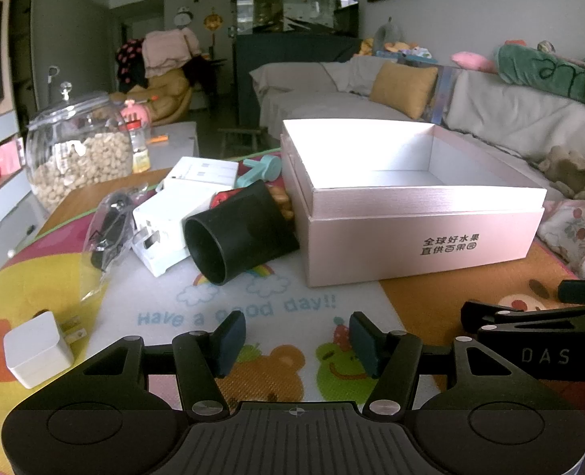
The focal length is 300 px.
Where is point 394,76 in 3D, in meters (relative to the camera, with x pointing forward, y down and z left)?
(1.266, -0.791, -0.493)

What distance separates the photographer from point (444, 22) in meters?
1.20

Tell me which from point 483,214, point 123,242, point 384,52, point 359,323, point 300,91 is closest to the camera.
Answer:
point 359,323

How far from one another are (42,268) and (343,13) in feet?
8.97

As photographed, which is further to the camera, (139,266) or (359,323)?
(139,266)

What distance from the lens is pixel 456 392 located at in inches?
2.30

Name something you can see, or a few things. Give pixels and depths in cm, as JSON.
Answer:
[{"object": "black tube", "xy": [234, 236], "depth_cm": 18.6}, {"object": "play mat", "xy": [335, 288], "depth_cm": 19.8}, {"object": "pink box", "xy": [415, 240], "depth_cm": 19.1}]

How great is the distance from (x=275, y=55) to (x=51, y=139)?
6.166ft

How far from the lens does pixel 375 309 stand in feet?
0.59

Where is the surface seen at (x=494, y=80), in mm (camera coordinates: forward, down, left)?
(841, -607, -761)

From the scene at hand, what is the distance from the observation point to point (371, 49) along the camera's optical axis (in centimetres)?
184.7

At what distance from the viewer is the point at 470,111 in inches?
38.94

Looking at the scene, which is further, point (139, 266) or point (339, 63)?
point (339, 63)

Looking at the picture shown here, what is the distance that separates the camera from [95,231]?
0.21 meters

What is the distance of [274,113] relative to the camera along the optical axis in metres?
1.59

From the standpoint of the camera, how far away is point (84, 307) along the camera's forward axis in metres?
0.17

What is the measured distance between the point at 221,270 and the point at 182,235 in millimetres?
37

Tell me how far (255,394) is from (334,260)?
96 mm
